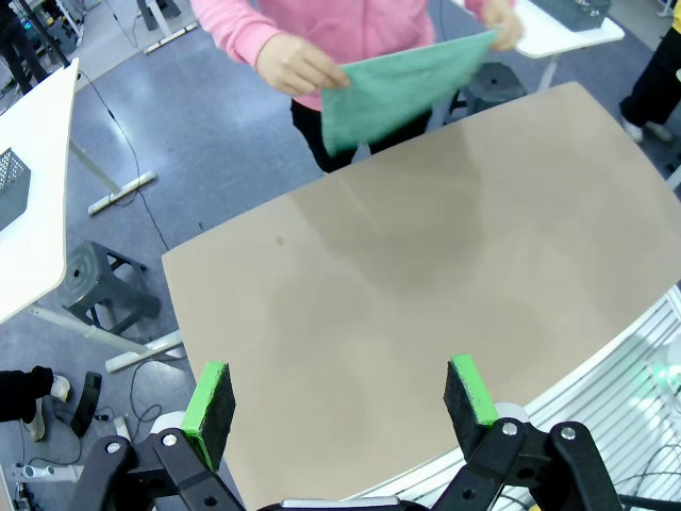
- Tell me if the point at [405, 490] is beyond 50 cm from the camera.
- yep
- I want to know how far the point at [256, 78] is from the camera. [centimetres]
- Somewhere near 227.6 cm.
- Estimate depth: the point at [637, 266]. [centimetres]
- Depth: 66.2 cm.
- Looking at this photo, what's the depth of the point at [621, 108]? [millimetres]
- Roughly 1795 mm from the viewpoint.
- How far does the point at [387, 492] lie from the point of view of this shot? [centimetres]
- 68.5 cm from the camera.
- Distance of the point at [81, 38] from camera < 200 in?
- yep
